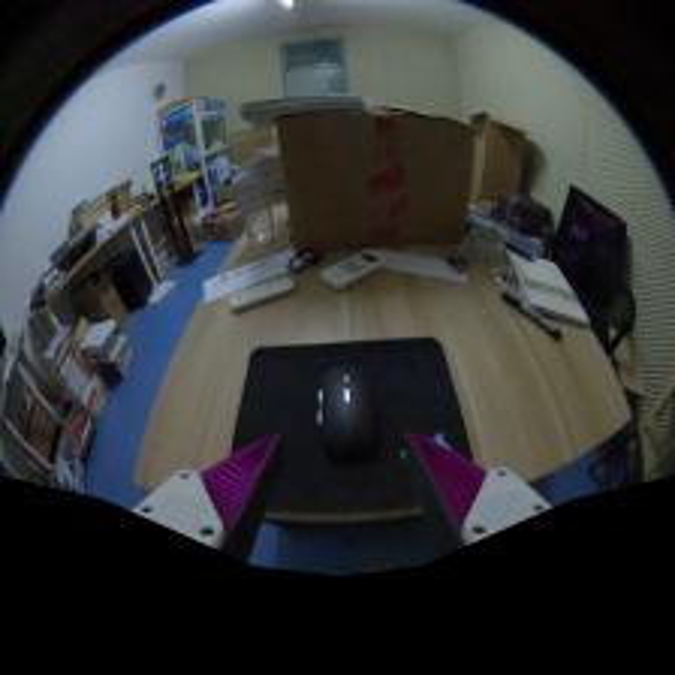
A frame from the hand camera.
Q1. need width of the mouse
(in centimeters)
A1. 5.3 cm

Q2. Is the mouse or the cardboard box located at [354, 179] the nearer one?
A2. the mouse

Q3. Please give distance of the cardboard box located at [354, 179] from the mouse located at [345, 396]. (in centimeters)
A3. 40.4 cm

